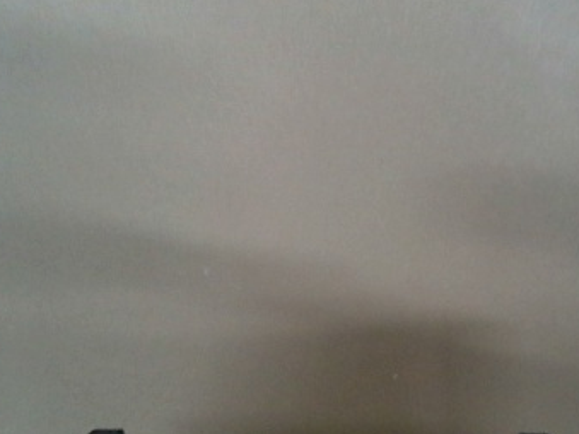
**Depth to the point at (106,398), please. Use mm. Digits only.**
315

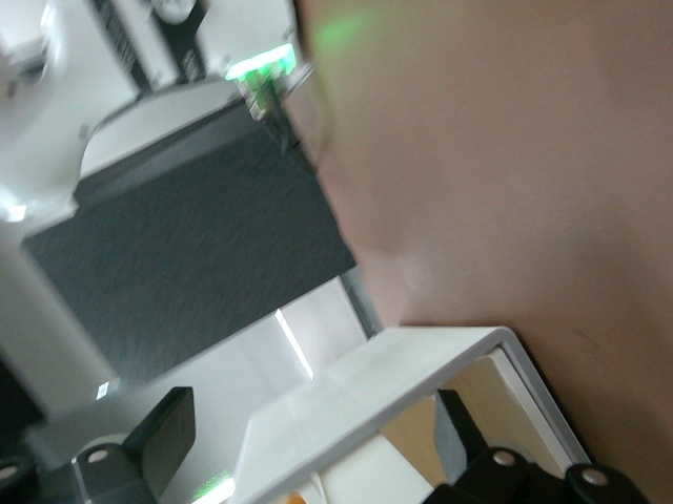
**Depth to the point at (442,342), please. Use mm. Digits only.**
421

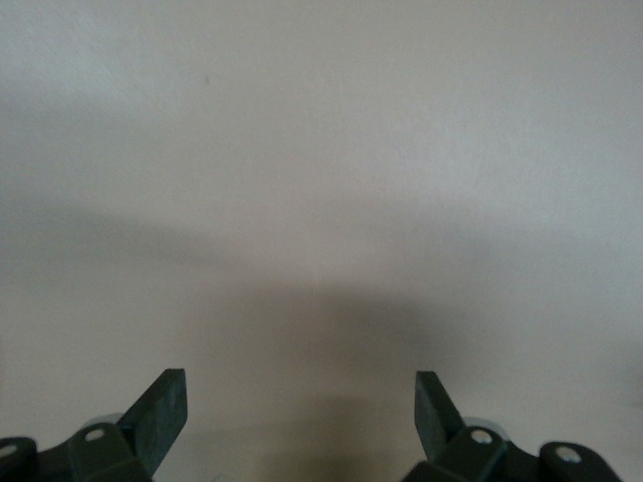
**Depth to the point at (235,305), please. Use mm. Digits only.**
350

